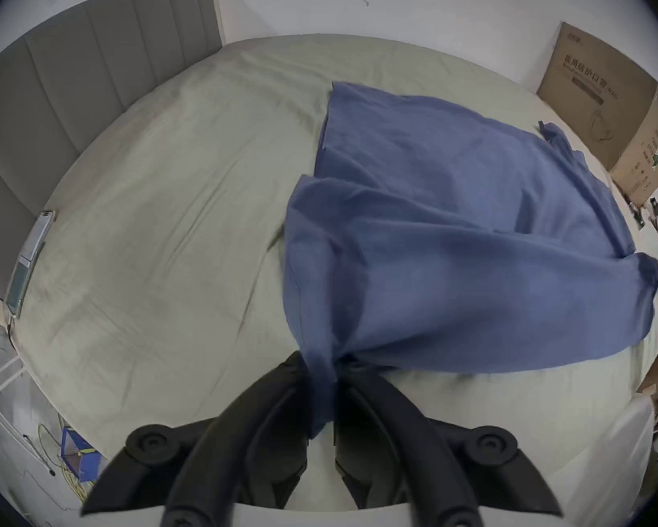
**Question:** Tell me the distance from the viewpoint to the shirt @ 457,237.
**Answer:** 0.146 m

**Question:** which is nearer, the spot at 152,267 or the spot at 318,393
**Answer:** The spot at 318,393

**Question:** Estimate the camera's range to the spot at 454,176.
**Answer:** 0.181 m

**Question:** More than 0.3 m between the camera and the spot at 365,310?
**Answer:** No

